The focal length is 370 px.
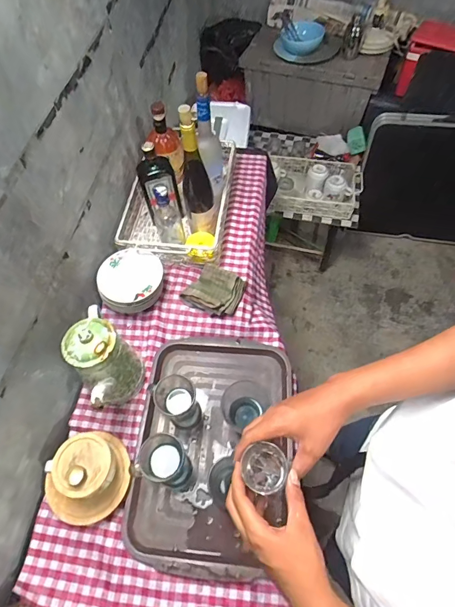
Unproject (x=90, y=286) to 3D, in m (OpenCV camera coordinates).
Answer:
(-0.319, -0.040, 0.847)

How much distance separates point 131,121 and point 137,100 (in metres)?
0.068

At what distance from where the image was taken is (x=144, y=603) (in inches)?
24.93

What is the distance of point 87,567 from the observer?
2.168ft

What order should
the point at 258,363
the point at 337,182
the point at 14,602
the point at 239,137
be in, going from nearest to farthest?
1. the point at 14,602
2. the point at 258,363
3. the point at 337,182
4. the point at 239,137

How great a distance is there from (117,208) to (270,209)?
74.8cm

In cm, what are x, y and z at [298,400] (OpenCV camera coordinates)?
(8.9, 12.1, 47.2)

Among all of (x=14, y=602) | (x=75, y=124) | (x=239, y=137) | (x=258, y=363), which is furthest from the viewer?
(x=239, y=137)

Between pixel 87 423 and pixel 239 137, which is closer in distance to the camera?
pixel 87 423

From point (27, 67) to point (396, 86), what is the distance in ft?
5.117

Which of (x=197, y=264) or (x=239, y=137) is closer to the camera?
(x=197, y=264)

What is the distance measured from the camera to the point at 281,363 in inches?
32.96

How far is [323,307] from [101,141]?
125.2 centimetres

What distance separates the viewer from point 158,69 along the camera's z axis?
3.947ft

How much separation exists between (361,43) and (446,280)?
1.154 m

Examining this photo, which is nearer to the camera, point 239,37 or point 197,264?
point 197,264

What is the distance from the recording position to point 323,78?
1.595 metres

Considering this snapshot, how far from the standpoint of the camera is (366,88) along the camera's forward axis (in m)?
1.592

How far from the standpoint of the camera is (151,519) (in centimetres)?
68.6

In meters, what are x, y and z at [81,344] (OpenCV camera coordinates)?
(-0.257, 0.072, 0.646)

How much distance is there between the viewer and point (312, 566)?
15.38 inches

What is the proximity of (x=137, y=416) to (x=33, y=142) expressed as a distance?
56.2 centimetres

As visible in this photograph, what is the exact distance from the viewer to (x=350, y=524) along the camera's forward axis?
0.573m
